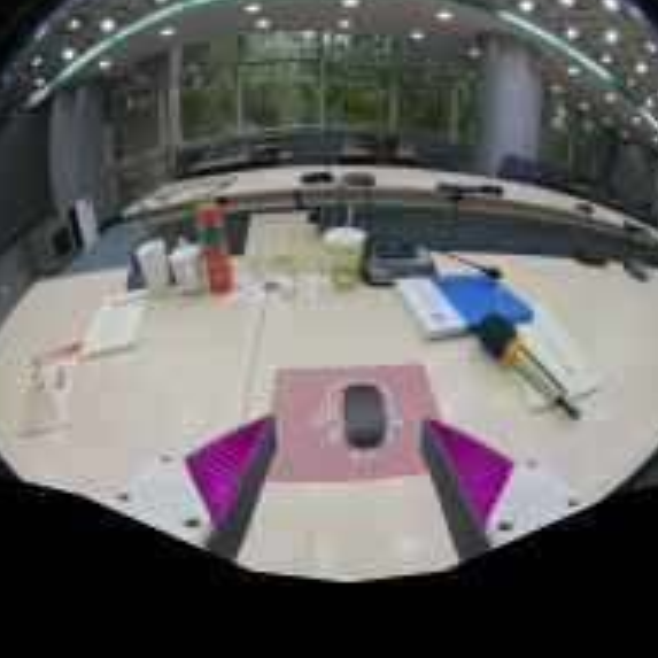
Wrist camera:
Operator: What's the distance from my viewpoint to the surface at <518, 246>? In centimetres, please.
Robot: Roughly 257.4 cm.
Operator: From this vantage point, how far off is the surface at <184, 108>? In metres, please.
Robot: Roughly 3.666 m.
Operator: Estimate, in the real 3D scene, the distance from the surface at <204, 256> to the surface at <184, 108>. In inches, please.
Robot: Roughly 204.3 in.
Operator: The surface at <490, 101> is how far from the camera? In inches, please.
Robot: Roughly 107.3 in.
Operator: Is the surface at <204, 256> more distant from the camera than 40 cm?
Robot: Yes.
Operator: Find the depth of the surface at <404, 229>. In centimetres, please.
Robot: Roughly 253.0 cm.
